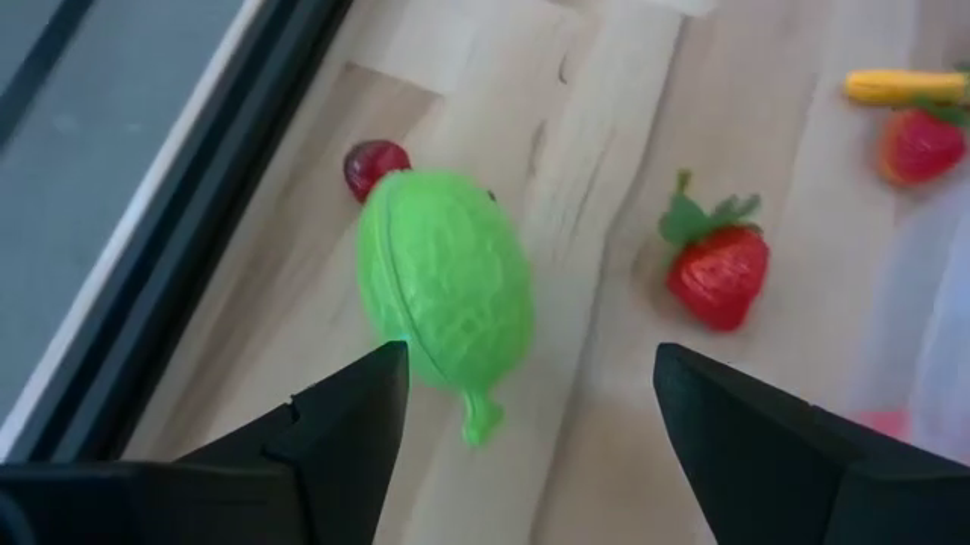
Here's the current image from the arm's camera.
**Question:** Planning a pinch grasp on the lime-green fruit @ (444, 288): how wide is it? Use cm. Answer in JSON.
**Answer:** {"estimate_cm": 4.8}

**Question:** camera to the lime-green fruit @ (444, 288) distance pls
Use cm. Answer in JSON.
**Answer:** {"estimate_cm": 13.7}

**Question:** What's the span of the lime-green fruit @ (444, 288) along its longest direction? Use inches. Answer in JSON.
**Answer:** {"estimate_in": 2.7}

